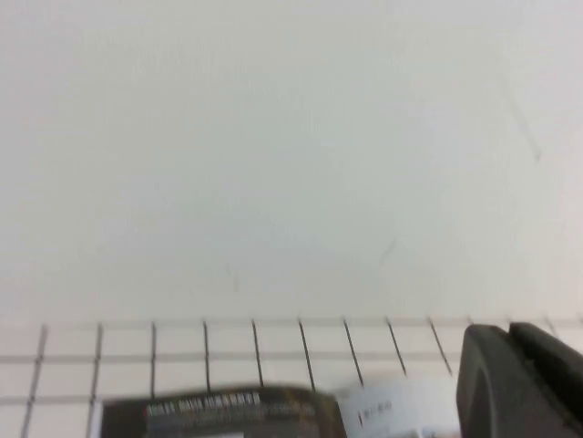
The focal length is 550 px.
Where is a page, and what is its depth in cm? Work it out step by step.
Position in the image: (278, 411)
Opposite edges: (100, 412), (339, 412)
Size in the image = 339 - 100 = 239 px
Actual size ≈ 21.5 cm
Depth = focal length * actual size / size in the image = 550 * 21.5 / 239 = 49.5 cm
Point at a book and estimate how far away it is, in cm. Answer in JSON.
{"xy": [404, 408], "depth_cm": 51.4}
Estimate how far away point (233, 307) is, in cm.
55.4
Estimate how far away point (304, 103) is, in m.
0.43
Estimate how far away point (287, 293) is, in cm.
55.4
